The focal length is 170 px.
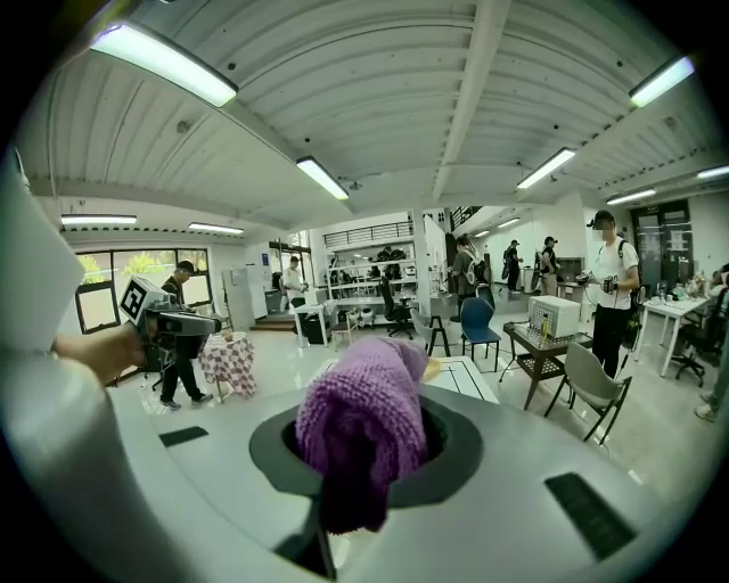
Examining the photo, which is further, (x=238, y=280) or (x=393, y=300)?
(x=238, y=280)

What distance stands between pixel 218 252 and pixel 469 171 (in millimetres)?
6585

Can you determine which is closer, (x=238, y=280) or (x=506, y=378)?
(x=506, y=378)

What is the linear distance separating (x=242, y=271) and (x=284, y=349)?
3132mm

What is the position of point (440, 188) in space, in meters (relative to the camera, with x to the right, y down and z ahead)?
(1.420, -2.077, 2.905)

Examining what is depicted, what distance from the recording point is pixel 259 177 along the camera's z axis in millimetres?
2071

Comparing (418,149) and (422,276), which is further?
(422,276)

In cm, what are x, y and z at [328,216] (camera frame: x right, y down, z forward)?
(-99.7, -200.6, 415.4)

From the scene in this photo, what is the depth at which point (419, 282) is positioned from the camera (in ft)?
12.369

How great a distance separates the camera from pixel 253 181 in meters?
2.148

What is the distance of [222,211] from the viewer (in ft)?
8.452

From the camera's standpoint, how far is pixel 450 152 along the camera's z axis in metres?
1.764

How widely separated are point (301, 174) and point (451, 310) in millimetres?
4212

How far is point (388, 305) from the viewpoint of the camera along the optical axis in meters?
3.335

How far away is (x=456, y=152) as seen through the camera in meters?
1.721

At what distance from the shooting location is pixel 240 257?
488.1 centimetres

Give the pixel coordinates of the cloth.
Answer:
(360,423)

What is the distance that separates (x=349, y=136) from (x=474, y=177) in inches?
99.90
